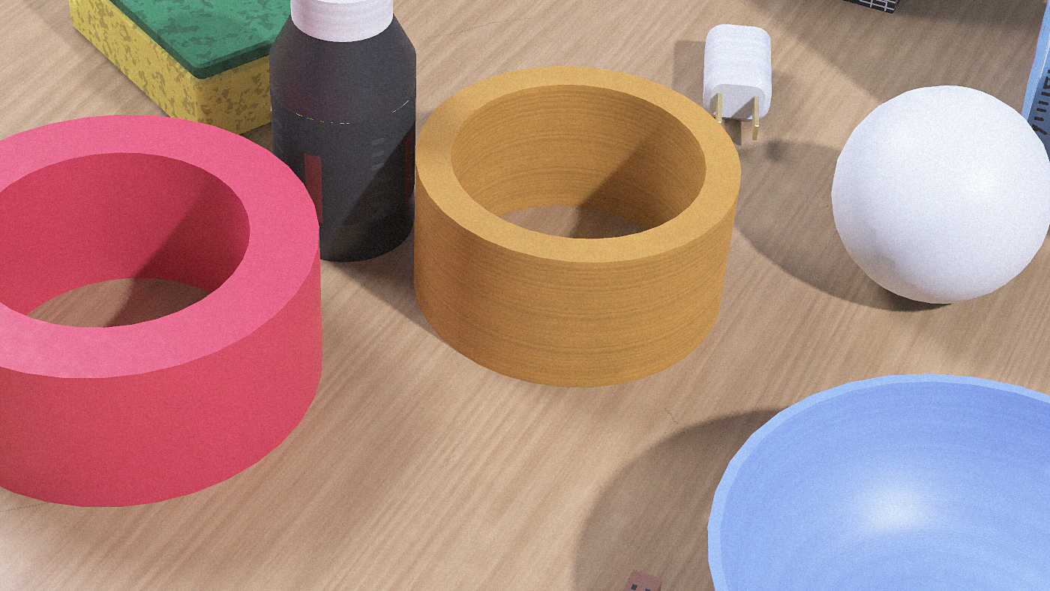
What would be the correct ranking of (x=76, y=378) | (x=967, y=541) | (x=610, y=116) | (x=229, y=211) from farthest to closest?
(x=610, y=116), (x=229, y=211), (x=967, y=541), (x=76, y=378)

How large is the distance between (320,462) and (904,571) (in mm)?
161

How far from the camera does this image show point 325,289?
559mm

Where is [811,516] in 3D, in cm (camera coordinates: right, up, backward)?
(7.6, -5.8, -47.8)

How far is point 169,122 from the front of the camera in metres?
0.539

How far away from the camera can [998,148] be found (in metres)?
0.527

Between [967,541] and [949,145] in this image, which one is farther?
[949,145]

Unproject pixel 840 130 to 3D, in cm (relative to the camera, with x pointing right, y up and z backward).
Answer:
(11.1, 5.8, -63.7)

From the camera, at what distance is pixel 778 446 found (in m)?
0.469

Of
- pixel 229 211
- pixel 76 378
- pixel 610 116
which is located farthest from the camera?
pixel 610 116

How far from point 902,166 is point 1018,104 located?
14.7 centimetres

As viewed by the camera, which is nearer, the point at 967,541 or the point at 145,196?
the point at 967,541

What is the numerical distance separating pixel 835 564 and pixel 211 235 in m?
0.206

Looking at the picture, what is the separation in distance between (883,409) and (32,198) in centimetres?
24.8

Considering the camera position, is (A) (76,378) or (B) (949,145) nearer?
(A) (76,378)

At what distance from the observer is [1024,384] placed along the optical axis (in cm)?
54.3

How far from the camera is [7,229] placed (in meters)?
0.519

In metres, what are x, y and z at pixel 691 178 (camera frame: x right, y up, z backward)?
(0.051, 0.036, -0.556)

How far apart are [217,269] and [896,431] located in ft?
0.677

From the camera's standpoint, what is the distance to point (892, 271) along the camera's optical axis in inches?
21.33

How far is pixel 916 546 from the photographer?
48.5cm

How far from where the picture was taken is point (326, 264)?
22.36 inches

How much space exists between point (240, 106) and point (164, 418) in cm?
16.6
